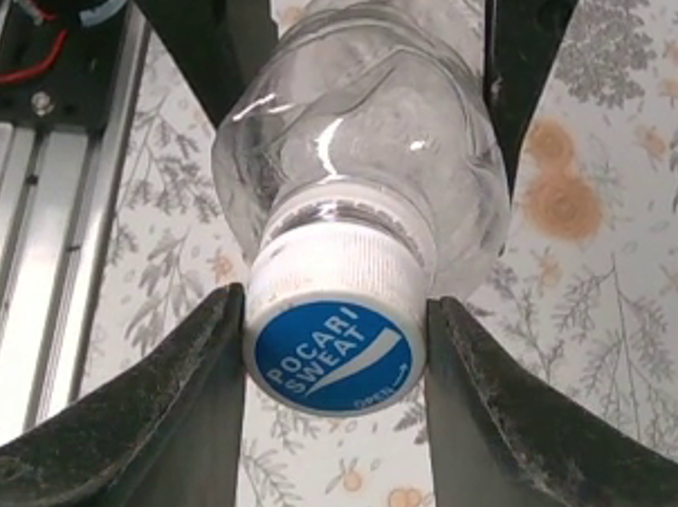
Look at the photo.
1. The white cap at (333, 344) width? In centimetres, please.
It measures about 2.8 centimetres.
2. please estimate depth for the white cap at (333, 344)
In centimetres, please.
Somewhere near 13.6 centimetres.
